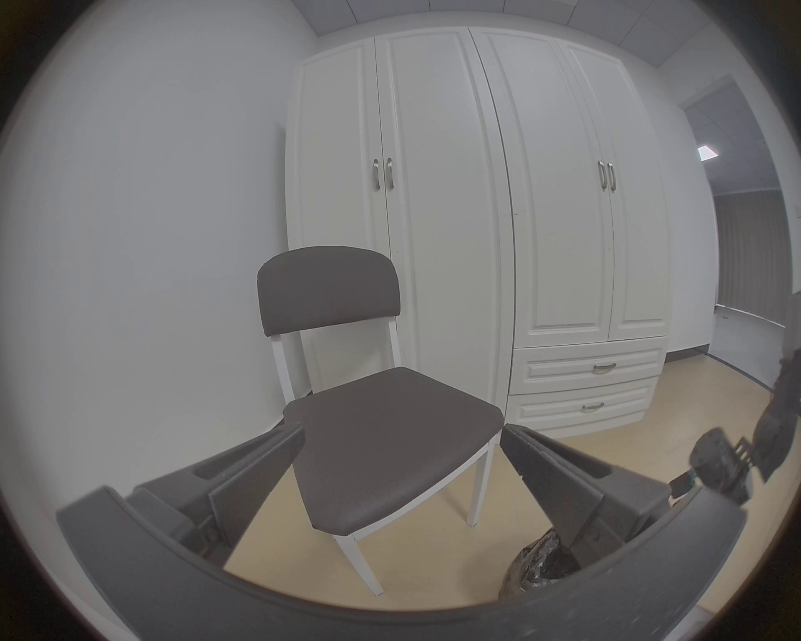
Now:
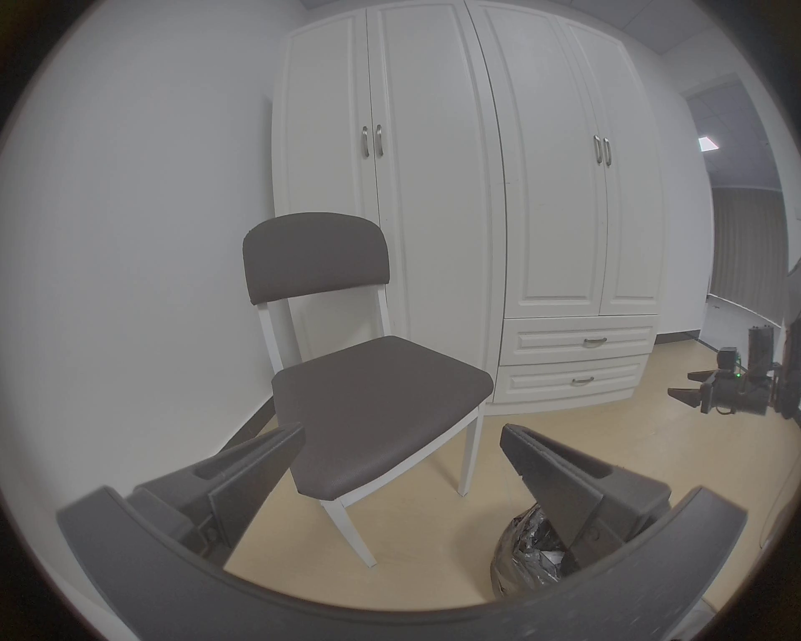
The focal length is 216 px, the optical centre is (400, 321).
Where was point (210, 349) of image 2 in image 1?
[220, 374]
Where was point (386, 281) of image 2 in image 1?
[396, 313]
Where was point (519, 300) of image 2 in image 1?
[528, 330]
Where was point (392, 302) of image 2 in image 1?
[403, 333]
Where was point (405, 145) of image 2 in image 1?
[415, 178]
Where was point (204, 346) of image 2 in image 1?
[215, 371]
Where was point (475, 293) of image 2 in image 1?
[485, 324]
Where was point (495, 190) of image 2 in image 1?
[503, 221]
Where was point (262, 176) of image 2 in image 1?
[275, 204]
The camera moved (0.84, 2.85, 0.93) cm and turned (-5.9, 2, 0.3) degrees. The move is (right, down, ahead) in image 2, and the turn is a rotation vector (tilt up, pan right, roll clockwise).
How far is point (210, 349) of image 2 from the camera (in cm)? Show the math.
Match in image 1: (220, 374)
Lens distortion: too large to triangulate
Depth by eye ≈ 61.3 cm
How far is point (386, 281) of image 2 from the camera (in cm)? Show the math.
Match in image 1: (396, 313)
Lens distortion: small
With the camera's turn undone = (396, 313) rotated by (5.9, -2, -0.3) degrees = (388, 291)
Shift in y = 291 − 281 = 10 px
Pixels from centre = 291 − 321 = -30 px
Depth = (focal length × move down − pixels from centre × move ahead) / shift = (216 × 2.85 − (-30) × 0.93) / 10 = (615.6 − (-27.9)) / 10 = 643.5 / 10 = 64.3 cm
